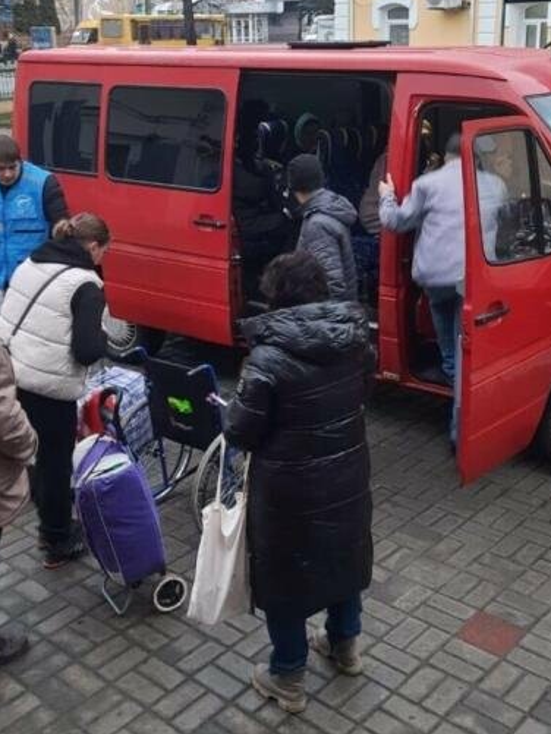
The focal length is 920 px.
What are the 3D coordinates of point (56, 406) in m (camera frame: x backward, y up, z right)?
(-4.28, -0.18, -1.02)

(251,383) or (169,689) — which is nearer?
(251,383)

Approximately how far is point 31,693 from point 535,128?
3706 millimetres

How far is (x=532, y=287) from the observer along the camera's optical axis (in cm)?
472

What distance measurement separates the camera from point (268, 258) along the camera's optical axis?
6.80m

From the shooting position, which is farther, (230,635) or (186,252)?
(186,252)

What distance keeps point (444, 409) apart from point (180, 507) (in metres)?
2.13

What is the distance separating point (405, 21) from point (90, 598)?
63.2 ft

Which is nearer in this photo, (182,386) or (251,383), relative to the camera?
(251,383)

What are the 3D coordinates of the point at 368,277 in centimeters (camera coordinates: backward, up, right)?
(-658, 65, 67)

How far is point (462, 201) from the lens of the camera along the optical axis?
4.98 m

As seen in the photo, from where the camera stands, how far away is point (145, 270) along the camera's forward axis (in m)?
6.73

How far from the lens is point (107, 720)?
3702 mm

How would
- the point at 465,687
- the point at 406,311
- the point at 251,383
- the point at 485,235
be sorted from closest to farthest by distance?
the point at 251,383 < the point at 465,687 < the point at 485,235 < the point at 406,311

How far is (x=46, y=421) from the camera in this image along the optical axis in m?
4.31

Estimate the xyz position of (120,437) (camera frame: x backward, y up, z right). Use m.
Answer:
(-4.62, -0.35, -0.77)

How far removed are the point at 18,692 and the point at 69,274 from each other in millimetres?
1760

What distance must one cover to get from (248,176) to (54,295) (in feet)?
9.30

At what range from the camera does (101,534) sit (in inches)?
163

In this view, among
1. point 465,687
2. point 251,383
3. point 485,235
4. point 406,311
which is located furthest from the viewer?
point 406,311

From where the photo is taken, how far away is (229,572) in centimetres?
353

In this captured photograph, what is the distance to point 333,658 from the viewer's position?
3.92 meters

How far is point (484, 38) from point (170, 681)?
59.0 ft
